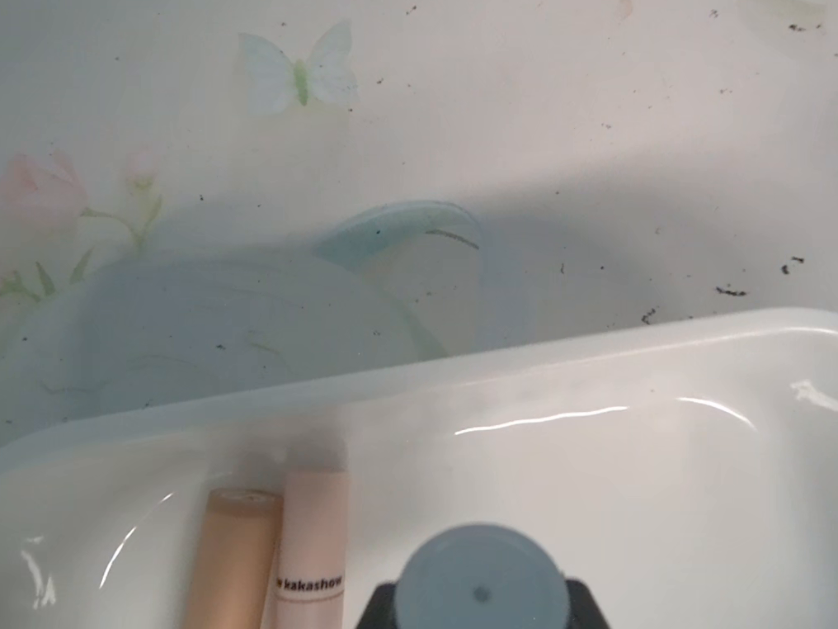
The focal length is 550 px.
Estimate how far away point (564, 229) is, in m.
0.195
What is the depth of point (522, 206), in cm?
19.6
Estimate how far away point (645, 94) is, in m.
0.208
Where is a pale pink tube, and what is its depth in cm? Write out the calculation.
Pixel: (311, 561)
Edges: (274, 601), (342, 606)
Size in pixels = √((342 − 274)² + (606 − 601)²) = 68 px
True size ≈ 1.8 cm
Depth = focal length × true size / size in pixels = 550 × 1.8 / 68 = 14.6 cm
